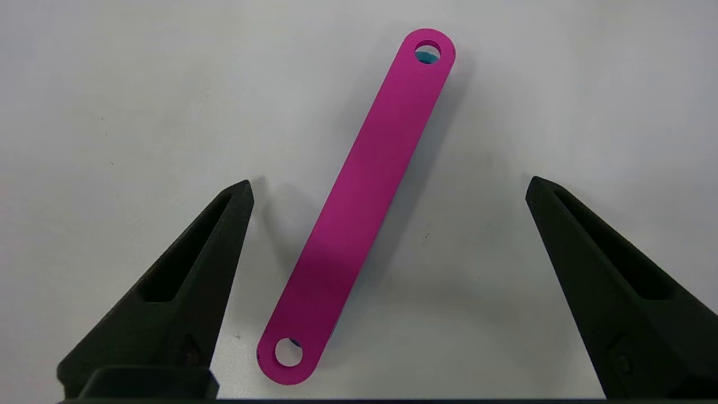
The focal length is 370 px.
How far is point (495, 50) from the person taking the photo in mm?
144

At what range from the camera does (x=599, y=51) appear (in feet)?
0.471

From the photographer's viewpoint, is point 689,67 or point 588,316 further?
point 689,67

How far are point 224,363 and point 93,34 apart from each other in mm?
141

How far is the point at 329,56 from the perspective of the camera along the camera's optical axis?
0.145 meters

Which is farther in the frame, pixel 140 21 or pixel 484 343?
pixel 140 21

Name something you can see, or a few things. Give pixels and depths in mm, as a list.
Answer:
- short pink strip (359, 208): 121 mm

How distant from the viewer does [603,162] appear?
136 millimetres

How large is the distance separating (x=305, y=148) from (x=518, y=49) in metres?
0.093

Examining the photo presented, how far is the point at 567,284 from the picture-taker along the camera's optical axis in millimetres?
100

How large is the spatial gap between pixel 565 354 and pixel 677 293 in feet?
0.190

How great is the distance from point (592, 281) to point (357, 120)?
93mm

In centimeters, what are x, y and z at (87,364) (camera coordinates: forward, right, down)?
(6.5, -4.9, 2.8)

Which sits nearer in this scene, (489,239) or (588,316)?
(588,316)

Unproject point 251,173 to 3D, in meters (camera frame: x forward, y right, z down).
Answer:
(0.138, -0.042, -0.012)

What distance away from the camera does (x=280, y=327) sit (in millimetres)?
115

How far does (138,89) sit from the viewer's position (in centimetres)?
14.4

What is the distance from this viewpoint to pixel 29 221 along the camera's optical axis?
13.6cm
